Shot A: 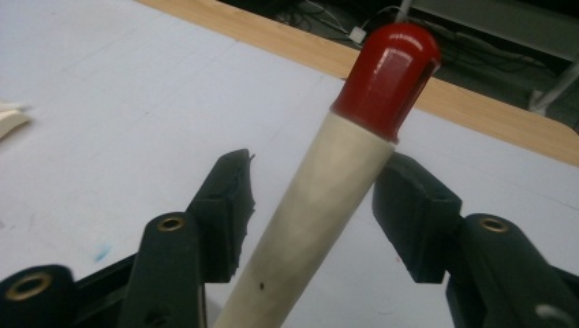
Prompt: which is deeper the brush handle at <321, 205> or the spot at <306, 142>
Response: The spot at <306, 142>.

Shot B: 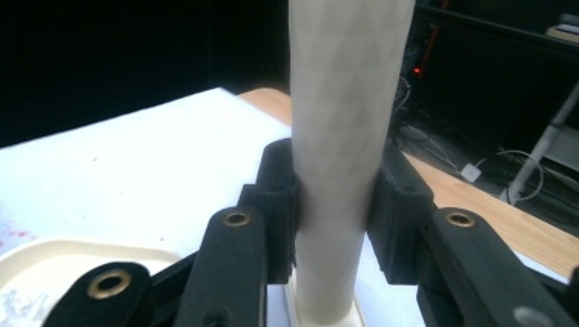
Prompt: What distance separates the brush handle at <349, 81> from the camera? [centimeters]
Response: Around 6.8 centimeters.

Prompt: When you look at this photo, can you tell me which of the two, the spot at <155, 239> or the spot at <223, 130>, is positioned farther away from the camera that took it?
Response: The spot at <223, 130>.

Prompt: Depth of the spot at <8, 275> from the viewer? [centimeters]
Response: Around 21.7 centimeters.

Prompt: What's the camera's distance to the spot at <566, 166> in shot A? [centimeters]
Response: Around 27.3 centimeters.

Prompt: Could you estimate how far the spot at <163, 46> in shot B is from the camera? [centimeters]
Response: Around 91.4 centimeters.

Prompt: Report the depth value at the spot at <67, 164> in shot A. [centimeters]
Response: Around 24.4 centimeters.

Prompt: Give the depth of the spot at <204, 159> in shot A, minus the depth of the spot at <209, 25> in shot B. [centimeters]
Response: -73.6 centimeters.

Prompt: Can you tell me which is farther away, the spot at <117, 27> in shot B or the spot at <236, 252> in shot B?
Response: The spot at <117, 27> in shot B.

